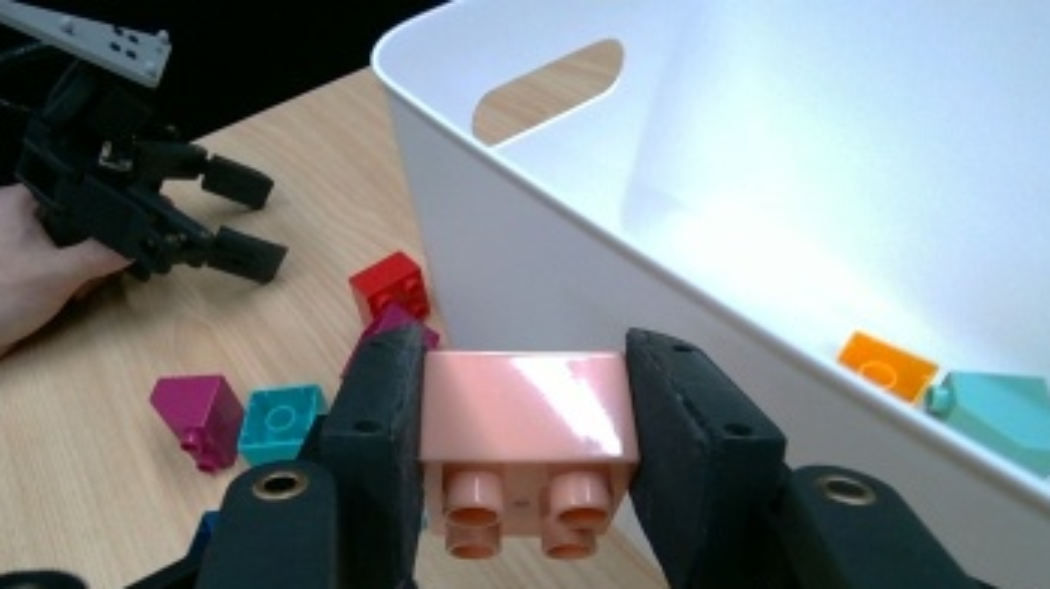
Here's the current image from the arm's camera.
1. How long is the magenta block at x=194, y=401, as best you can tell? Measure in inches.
I make the magenta block at x=194, y=401 about 1.8 inches.
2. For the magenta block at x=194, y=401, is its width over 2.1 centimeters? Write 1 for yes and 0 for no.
1
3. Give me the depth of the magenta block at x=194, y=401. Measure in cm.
Around 28.1 centimeters.
